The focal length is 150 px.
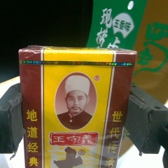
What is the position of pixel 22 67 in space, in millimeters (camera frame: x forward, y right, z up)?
(72, -31, 8)

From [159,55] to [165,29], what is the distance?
22mm

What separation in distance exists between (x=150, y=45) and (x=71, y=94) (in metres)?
0.106

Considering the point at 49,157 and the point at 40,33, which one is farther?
the point at 40,33

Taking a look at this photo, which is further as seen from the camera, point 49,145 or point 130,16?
point 130,16

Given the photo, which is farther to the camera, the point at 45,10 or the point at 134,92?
the point at 45,10

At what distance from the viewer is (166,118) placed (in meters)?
0.074

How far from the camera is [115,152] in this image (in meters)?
0.095

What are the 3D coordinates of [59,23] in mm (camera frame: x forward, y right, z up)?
(1236, -207, 500)

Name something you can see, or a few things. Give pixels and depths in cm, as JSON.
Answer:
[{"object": "yellow box", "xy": [76, 108], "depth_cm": 8.4}]

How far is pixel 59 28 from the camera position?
126.5cm

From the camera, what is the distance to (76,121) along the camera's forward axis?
8.6 cm

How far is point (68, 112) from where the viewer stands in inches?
3.29

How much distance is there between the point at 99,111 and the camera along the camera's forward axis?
0.086 m

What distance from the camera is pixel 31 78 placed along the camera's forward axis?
75 mm

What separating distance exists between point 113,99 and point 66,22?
4.386 feet

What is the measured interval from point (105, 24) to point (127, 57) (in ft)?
0.462

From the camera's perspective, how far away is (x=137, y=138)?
8.1 cm
